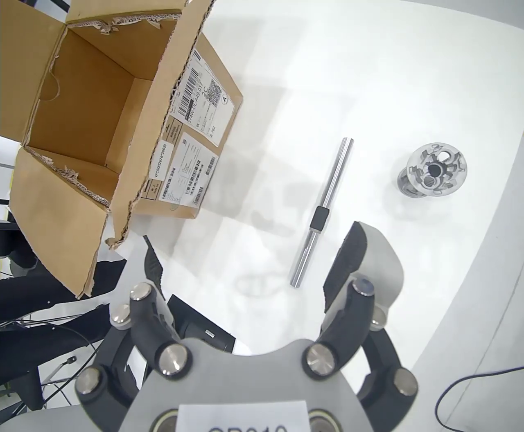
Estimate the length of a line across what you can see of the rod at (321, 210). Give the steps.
Physical size ≈ 23.5 cm
Edges: (294, 286), (348, 139)
Apparent size = √((348 − 294)² + (286 − 139)²) = 157 px
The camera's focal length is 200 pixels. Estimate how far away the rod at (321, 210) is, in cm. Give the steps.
Distance from the camera = focal length × physical size / apparent size = 200 × 23.5 / 157 = 29.9 cm
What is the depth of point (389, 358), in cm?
7.0
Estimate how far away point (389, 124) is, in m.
0.269
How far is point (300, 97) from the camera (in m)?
0.316
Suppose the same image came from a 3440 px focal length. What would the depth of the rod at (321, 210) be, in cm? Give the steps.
Distance from the camera = focal length × physical size / apparent size = 3440 × 23.5 / 157 = 514.9 cm
